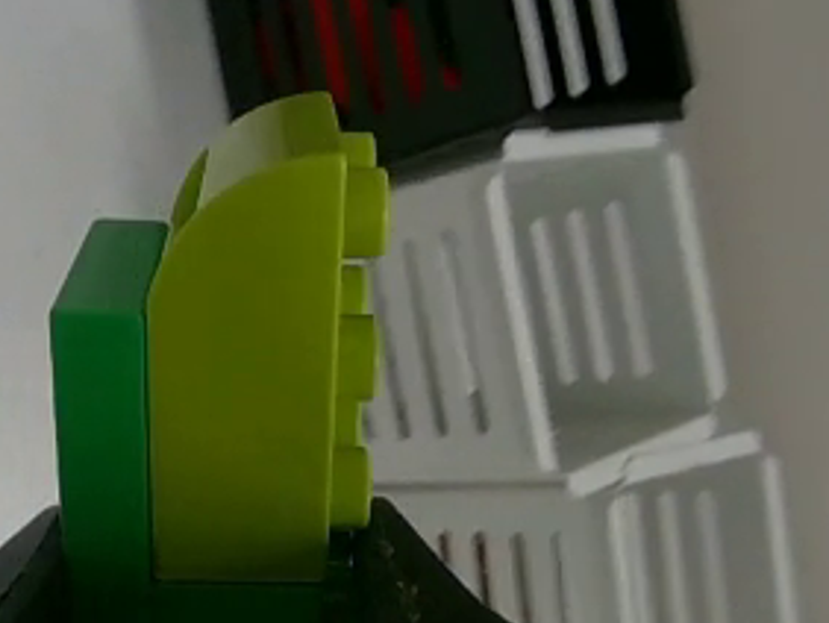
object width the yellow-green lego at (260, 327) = 25 mm
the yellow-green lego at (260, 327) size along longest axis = 53 mm
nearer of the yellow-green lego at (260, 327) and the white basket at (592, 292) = the yellow-green lego
